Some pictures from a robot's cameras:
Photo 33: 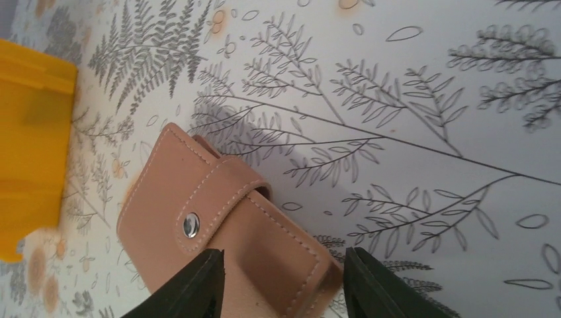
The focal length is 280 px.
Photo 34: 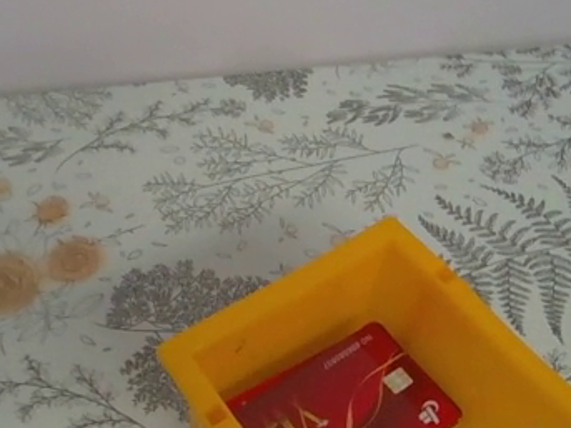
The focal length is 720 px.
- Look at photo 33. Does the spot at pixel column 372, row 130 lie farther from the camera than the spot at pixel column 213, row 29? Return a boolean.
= False
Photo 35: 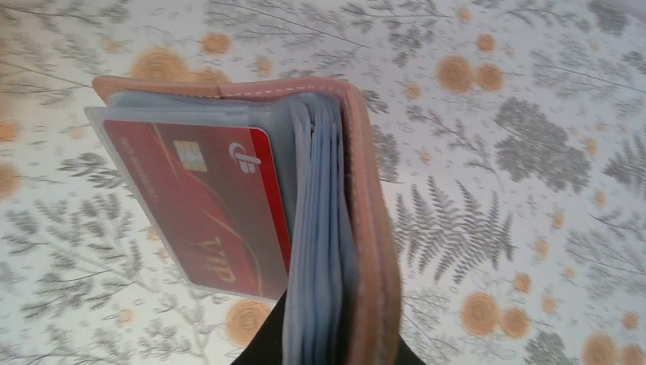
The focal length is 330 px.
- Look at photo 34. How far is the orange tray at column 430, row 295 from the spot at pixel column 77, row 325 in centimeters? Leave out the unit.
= 17.2
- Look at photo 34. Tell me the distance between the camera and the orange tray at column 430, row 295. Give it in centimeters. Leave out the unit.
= 31.0
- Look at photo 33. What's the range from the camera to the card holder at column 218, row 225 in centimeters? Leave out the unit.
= 10.0
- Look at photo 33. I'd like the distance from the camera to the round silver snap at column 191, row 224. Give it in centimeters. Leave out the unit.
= 10.6
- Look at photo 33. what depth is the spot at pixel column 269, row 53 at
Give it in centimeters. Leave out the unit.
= 13.4
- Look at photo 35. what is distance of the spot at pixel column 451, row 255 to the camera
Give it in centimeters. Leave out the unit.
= 31.2
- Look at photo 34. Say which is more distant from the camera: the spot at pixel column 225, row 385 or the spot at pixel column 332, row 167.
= spot at pixel column 332, row 167
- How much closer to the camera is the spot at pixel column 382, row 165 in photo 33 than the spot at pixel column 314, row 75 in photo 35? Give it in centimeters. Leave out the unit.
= 20.4
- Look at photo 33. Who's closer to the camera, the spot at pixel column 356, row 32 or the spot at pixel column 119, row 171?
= spot at pixel column 356, row 32
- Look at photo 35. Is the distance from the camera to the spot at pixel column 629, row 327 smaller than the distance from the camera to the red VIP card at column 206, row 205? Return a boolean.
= False
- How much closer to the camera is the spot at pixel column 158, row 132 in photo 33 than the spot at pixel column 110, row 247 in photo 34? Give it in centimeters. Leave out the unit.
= 21.6
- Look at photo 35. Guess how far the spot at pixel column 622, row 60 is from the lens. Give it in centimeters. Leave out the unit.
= 38.0
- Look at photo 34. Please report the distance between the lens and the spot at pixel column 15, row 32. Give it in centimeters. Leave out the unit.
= 42.8
